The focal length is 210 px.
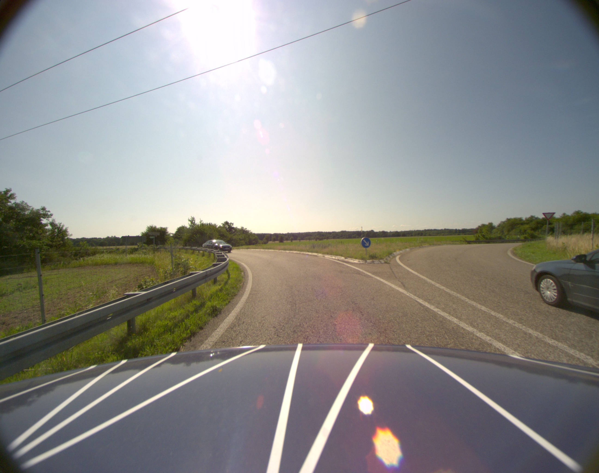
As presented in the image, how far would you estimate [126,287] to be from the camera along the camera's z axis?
1134 centimetres

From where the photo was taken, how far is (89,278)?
14.5 metres

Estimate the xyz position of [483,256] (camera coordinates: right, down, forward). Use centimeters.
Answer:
(1142, 111, 1313)

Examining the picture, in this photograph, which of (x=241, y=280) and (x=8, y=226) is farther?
(x=8, y=226)

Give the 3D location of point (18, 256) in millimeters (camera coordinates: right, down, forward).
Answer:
(-25467, 1627, 18982)

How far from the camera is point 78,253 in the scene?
23.1 meters

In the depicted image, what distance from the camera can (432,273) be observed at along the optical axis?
8.19 meters

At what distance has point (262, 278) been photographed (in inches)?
340

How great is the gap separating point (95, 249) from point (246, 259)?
22935 millimetres

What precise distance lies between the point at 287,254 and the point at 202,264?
22.5 feet

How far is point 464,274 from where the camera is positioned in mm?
7942

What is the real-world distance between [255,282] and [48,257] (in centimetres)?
2551

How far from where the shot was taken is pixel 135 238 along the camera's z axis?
26407mm

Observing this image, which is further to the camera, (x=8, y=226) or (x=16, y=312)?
(x=8, y=226)

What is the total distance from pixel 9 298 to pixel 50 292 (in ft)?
4.14

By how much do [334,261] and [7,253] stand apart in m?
28.8

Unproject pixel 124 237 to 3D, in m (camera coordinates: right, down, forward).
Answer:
(-21.31, -0.13, 25.51)

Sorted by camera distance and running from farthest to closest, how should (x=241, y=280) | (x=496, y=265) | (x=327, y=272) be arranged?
(x=496, y=265)
(x=327, y=272)
(x=241, y=280)

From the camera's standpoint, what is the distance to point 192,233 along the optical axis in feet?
180

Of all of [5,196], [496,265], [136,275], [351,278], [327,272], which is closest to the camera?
[351,278]

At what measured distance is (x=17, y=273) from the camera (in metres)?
17.4

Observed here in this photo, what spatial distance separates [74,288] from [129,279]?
2.54 metres
